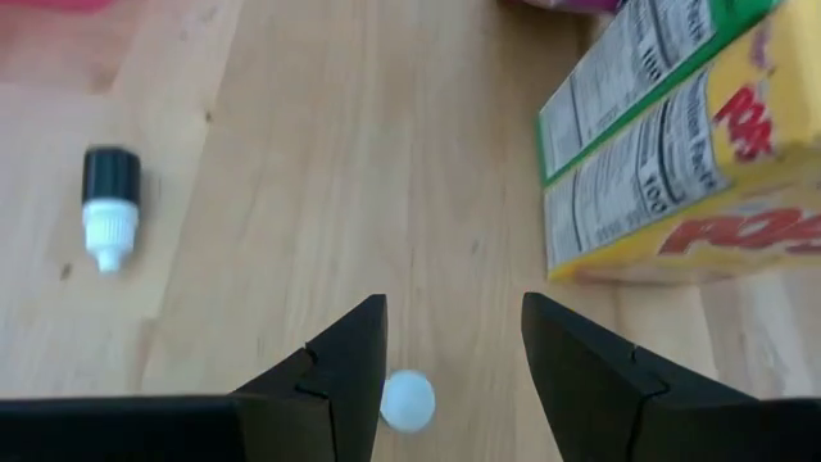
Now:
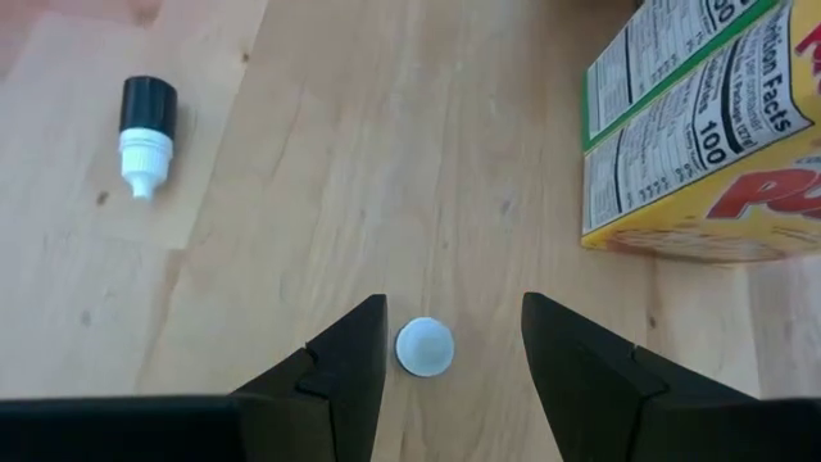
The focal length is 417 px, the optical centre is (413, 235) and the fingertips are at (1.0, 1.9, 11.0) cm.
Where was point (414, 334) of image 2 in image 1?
[396, 389]
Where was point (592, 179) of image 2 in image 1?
[552, 217]
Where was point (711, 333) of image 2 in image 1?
[674, 349]
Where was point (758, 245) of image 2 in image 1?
[706, 271]
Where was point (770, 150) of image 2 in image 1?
[703, 203]
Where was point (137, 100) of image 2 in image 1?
[100, 173]
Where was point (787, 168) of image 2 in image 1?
[720, 215]
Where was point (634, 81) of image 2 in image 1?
[582, 126]
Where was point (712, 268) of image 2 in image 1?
[669, 291]
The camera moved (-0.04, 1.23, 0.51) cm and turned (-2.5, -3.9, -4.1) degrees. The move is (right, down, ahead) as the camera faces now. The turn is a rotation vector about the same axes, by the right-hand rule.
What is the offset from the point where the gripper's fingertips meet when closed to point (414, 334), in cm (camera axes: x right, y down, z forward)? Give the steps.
In image 1: (396, 389)
Lens distortion: small
Corrected for the turn = (396, 389) rotated by (2.5, 3.9, 4.1) degrees = (414, 368)
Disparity in y = 368 - 334 = 34 px
Pixels from centre = 368 - 235 = 133 px
Depth = (focal length × move down - pixels from centre × move ahead) / disparity = (417 × 1.23 - 133 × 0.51) / 34 = (512.91 - 67.83) / 34 = 445.08 / 34 = 13.1 cm
Right of the camera = (x - centre x) × depth / focal length = (414 - 413) × 13.1 / 417 = 0.0 cm
Down from the camera = (y - centre y) × depth / focal length = (334 - 235) × 13.1 / 417 = 3.1 cm
From the fingertips = (right, down, depth) - fingertips = (0.0, 3.1, 13.1) - (1.0, 1.9, 11.0) = (-1.0, 1.2, 2.1) cm
Is that point where the fingertips would close? no
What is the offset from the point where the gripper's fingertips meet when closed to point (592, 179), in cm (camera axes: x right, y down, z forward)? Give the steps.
In image 1: (552, 217)
Lens distortion: small
Corrected for the turn = (552, 217) rotated by (2.5, 3.9, 4.1) degrees = (586, 209)
Disparity in y = 209 - 179 = 30 px
Pixels from centre = 209 - 235 = -26 px
Depth = (focal length × move down - pixels from centre × move ahead) / disparity = (417 × 1.23 - (-26) × 0.51) / 30 = (512.91 - (-13.26)) / 30 = 526.17 / 30 = 17.5 cm
Right of the camera = (x - centre x) × depth / focal length = (592 - 413) × 17.5 / 417 = 7.5 cm
Down from the camera = (y - centre y) × depth / focal length = (179 - 235) × 17.5 / 417 = -2.4 cm
From the fingertips = (right, down, depth) - fingertips = (7.5, -2.4, 17.5) - (1.0, 1.9, 11.0) = (6.5, -4.3, 6.5) cm
Is that point where the fingertips would close? no
